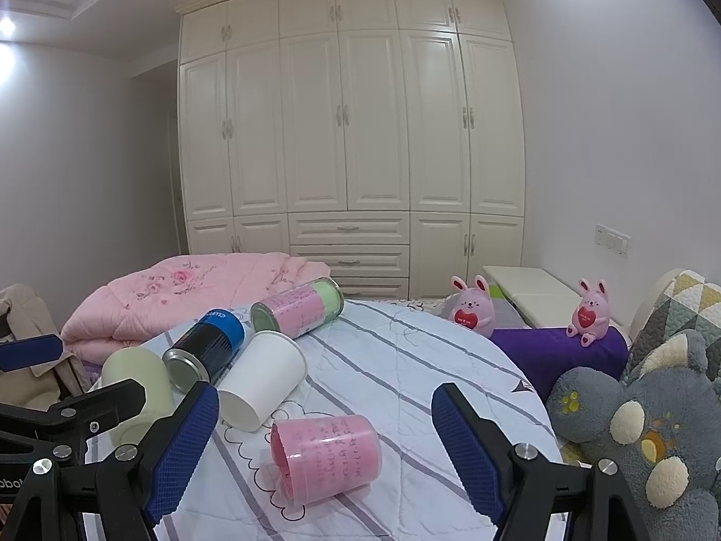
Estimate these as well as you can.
1. If the photo is cropped starting at the lower edge, would the white paper cup at (269, 367) be removed before the pink cup at (322, 457)?
no
2. Is the right half of the image free of the part of the purple cushion at (543, 353)?
no
3. A robot ignoring depth compares the image sizes of the pink cup at (322, 457) and the white paper cup at (269, 367). Would it underestimate or overestimate the true size of the pink cup at (322, 457) relative to the white paper cup at (269, 367)?
overestimate
